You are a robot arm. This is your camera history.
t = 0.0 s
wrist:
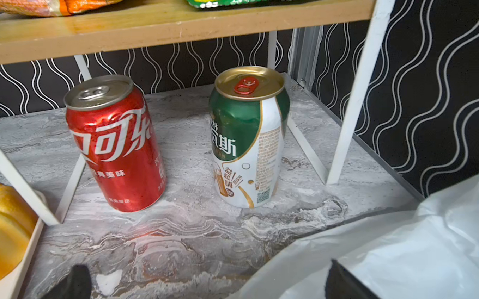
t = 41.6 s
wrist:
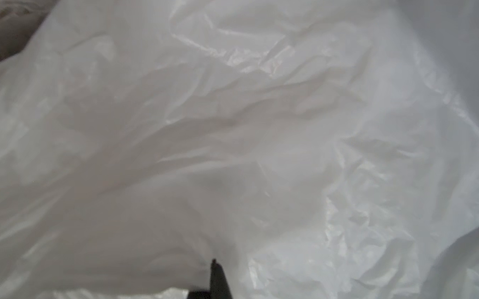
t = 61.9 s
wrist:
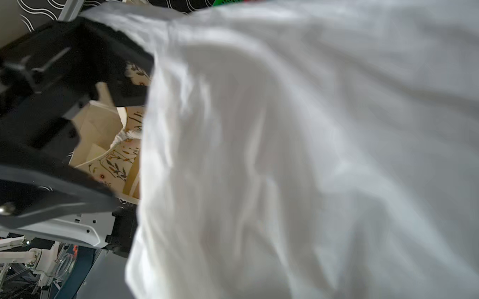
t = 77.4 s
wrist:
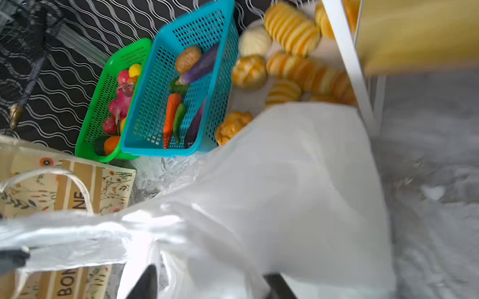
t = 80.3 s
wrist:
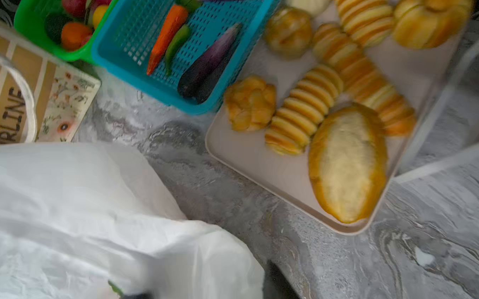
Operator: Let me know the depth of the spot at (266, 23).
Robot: 40 centimetres.
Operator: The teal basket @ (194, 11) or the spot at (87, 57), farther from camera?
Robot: The teal basket @ (194, 11).
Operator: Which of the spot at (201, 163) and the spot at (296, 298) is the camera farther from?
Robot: The spot at (201, 163).
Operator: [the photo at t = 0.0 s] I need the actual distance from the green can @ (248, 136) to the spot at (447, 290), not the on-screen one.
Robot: 14 centimetres.
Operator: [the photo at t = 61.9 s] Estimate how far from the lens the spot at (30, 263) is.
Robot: 105 centimetres.
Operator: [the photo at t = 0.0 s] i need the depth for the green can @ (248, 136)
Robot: 18 centimetres.
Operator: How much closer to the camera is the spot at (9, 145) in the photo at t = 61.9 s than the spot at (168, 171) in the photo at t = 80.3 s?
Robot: 33 centimetres.
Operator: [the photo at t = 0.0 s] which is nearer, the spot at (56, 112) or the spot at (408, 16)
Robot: The spot at (408, 16).
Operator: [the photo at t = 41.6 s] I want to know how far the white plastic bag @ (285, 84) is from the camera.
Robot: 13 centimetres.
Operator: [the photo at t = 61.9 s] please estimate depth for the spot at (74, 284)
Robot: 79 centimetres.
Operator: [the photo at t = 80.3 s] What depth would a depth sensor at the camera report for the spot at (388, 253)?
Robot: 34 centimetres.
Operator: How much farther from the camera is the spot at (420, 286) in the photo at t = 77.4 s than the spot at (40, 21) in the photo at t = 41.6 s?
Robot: 19 centimetres.
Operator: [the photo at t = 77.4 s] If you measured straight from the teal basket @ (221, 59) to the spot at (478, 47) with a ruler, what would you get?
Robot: 35 centimetres.
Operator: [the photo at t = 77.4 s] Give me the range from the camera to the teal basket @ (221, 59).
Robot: 46 centimetres.
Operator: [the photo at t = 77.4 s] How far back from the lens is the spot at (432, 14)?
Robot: 23 centimetres.
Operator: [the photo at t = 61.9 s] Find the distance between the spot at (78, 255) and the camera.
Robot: 78 centimetres.
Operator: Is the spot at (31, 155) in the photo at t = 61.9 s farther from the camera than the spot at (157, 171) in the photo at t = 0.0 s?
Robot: No.
